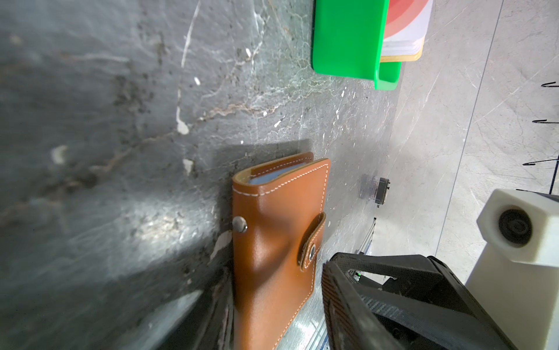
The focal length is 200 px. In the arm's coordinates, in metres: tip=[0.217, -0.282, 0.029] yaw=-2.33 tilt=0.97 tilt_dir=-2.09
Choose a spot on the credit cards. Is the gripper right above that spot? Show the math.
Credit cards: at (405, 26)
Where the gripper would land: (272, 275)
Error right in the picture ≈ 0.070 m
Error up in the picture ≈ 0.112 m
Picture right, in the arm's axes = (cos(yaw), sin(yaw)) = (cos(-2.33), sin(-2.33)) = (-0.688, -0.725)
Picture up, in the arm's axes = (-sin(yaw), cos(yaw)) = (0.725, -0.688)
Move = error right · picture right + error up · picture up = 0.070 · (-0.688, -0.725) + 0.112 · (0.725, -0.688) = (0.033, -0.128) m
New position = tip + move = (0.217, -0.282) + (0.033, -0.128) = (0.250, -0.410) m
Distance to move = √(0.033² + (-0.128)²) = 0.132 m
Lined up (within 0.02 m)? 0.132 ≥ 0.02, so no
